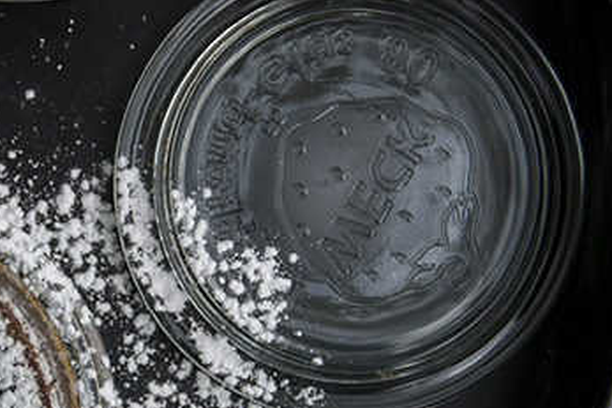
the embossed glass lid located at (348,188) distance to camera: 11.9 inches
